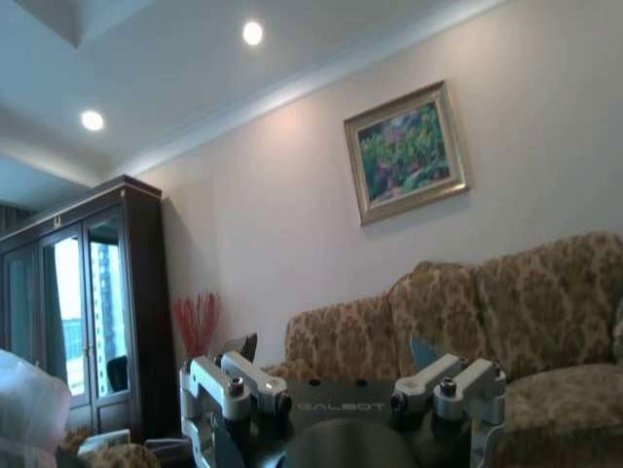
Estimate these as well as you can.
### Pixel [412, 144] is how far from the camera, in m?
2.400

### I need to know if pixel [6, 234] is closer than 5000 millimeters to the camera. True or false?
true

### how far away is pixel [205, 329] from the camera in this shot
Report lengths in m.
2.634

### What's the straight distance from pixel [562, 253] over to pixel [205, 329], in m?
2.517

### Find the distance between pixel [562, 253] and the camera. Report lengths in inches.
70.6

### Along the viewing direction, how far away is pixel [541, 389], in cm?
144.9

